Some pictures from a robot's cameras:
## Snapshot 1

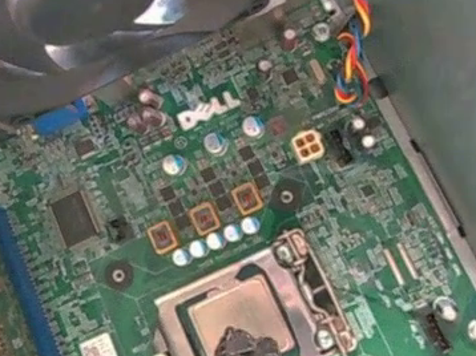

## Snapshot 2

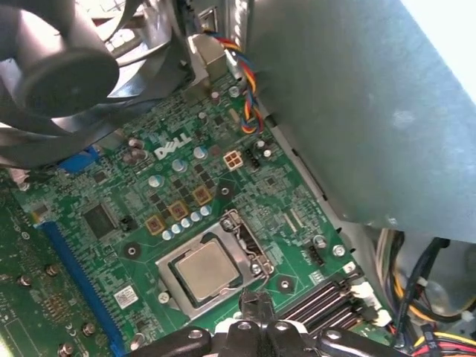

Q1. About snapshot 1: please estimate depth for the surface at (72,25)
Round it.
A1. Around 13 cm

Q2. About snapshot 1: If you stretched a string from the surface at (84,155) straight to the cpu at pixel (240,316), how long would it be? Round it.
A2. Around 9 cm

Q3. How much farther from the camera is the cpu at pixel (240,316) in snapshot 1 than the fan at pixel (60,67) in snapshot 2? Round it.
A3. 11 cm

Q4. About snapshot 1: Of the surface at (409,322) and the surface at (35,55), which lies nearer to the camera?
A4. The surface at (35,55)

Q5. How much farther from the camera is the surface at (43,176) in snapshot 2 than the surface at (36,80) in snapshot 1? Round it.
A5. 4 cm

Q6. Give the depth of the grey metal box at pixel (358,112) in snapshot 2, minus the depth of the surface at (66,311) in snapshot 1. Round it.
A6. -11 cm

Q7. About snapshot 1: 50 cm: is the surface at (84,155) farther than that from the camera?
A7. No

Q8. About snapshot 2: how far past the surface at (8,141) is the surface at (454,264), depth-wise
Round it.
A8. Around 9 cm

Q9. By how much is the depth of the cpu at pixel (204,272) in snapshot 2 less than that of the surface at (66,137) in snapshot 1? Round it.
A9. 3 cm

